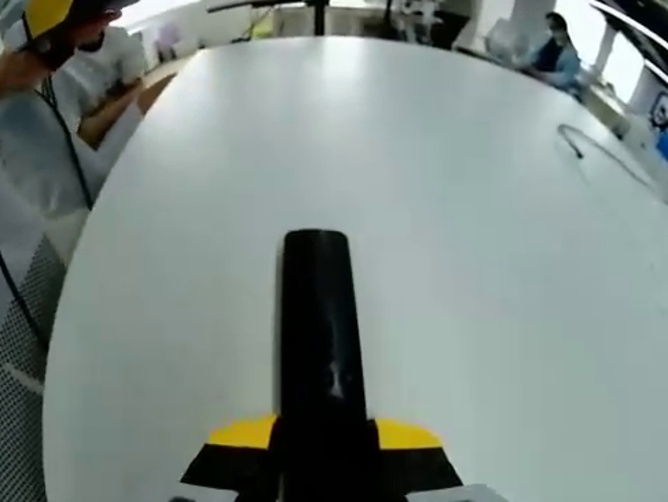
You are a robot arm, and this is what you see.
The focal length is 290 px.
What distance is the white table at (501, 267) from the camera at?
7.0 inches.
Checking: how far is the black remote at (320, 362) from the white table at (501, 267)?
5.6 inches.
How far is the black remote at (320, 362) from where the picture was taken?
4.4 inches.
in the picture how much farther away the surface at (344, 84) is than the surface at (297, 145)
3.9 inches.
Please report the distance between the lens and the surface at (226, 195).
8.0 inches.
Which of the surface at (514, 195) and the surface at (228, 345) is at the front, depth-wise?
The surface at (228, 345).
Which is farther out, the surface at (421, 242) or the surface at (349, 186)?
The surface at (349, 186).
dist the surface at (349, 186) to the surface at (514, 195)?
6.2 inches.
